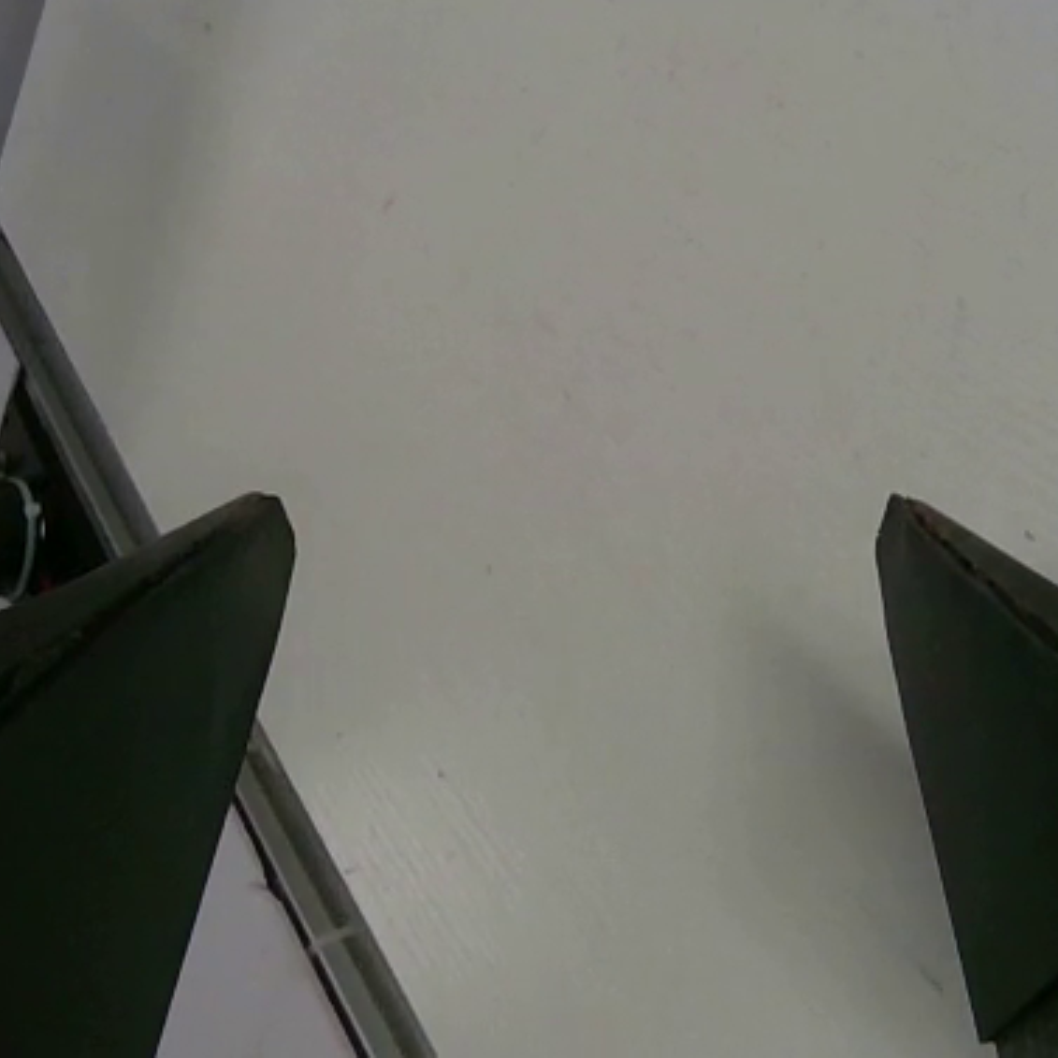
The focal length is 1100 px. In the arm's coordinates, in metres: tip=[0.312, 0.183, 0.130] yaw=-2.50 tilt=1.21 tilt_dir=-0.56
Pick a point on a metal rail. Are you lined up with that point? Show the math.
Metal rail: at (363, 989)
Spot straight below the gripper: (977, 550)
Offset right in the image ~ -0.230 m
Offset up in the image ~ -0.142 m
Image right, in the arm's axes = (cos(yaw), sin(yaw)) = (cos(-2.50), sin(-2.50)) = (-0.801, -0.598)
Image up, in the arm's axes = (-sin(yaw), cos(yaw)) = (0.598, -0.801)
Move = offset right * image right + offset up * image up = -0.230 * (-0.801, -0.598) + (-0.142) * (0.598, -0.801) = (0.099, 0.251) m
Target = tip + move = (0.312, 0.183) + (0.099, 0.251) = (0.411, 0.434) m
Distance to move = sqrt(0.099**2 + 0.251**2) = 0.270 m
Lined up (within 0.02 m)? 0.270 >= 0.02, so no
